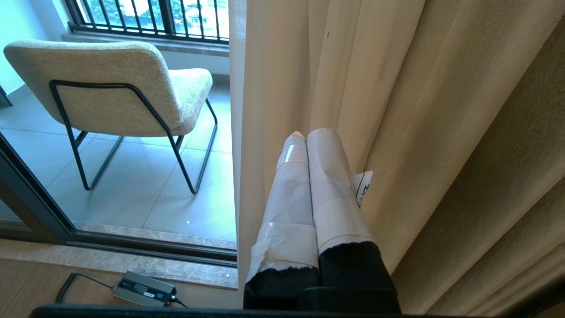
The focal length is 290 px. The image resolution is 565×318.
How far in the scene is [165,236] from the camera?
140.9 centimetres

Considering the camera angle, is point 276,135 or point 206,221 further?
point 206,221

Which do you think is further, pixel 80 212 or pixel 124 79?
pixel 80 212

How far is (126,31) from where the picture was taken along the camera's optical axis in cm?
229.6

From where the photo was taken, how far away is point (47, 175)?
1.659 metres

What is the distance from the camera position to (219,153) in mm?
1873

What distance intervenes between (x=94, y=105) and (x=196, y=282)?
86.6 centimetres

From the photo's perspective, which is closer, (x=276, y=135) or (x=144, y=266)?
(x=276, y=135)

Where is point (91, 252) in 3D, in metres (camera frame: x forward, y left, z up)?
(1.287, 0.879, -0.421)

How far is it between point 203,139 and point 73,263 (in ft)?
3.287

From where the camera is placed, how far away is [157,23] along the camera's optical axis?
7.419ft

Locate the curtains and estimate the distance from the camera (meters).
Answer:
[397, 111], 0.370 meters

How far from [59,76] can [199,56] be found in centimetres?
131.9

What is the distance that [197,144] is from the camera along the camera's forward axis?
1.920m

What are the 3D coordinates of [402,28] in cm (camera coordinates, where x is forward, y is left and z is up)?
(29.0, -12.3, 13.7)

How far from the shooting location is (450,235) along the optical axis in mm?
496

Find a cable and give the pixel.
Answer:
(73, 275)

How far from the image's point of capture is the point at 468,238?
1.508 feet

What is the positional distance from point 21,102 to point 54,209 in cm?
146.2
